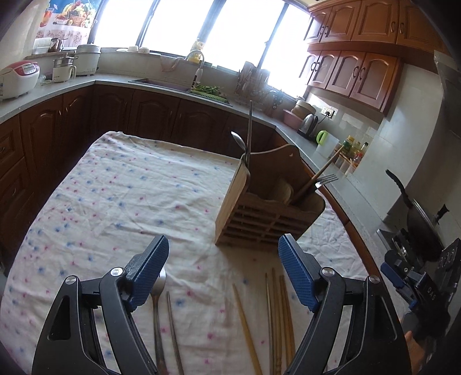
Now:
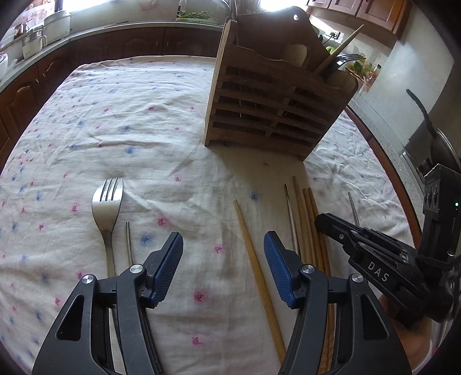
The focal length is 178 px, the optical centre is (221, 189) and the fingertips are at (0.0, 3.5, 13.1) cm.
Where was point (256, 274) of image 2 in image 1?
[244, 326]
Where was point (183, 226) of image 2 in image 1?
[202, 297]
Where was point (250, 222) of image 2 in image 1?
[242, 297]
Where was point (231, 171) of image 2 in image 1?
[231, 264]
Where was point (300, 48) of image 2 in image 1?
[288, 188]
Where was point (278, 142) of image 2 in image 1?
[264, 245]
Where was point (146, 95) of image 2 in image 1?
[172, 192]
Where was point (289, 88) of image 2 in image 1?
[275, 216]
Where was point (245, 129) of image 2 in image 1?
[243, 238]
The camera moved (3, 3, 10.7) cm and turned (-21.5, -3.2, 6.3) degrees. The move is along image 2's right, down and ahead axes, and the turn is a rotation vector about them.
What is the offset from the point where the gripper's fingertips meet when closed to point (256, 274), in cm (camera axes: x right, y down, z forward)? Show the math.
Match in image 1: (244, 326)
Lens distortion: too large to triangulate
Estimated depth ~ 13.2 cm
Right of the camera ~ 2.8 cm
Down from the camera ~ 6.9 cm
Offset = (right, down, depth) - fingertips = (2.8, 6.9, 13.2) - (0.0, 3.5, 13.1) = (2.8, 3.4, 0.1) cm
Would closing now pinch that exact spot? no
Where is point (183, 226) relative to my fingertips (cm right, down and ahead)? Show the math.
Match in image 1: (202, 297)
Lens distortion: large, but it has little effect on this depth
Without the rotation = (202, 297) rotated by (21.5, 3.2, -6.3) degrees = (221, 220)
Disparity in x = 221 - 183 = 38 px
Pixels from centre = 221 - 221 = 0 px
Depth = (focal length * move right - pixels from centre * move ahead) / disparity = (178 * 3 - 0 * 10.7) / 38 = (534 - 0) / 38 = 534 / 38 = 14.1 cm
Right of the camera = (x - centre x) * depth / focal length = (183 - 221) * 14.1 / 178 = -3.0 cm
Down from the camera = (y - centre y) * depth / focal length = (226 - 189) * 14.1 / 178 = 2.9 cm
Offset = (right, down, depth) - fingertips = (-3.0, 2.9, 14.1) - (0.0, 3.5, 13.1) = (-3.0, -0.6, 1.0) cm
Would closing now pinch that exact spot? maybe
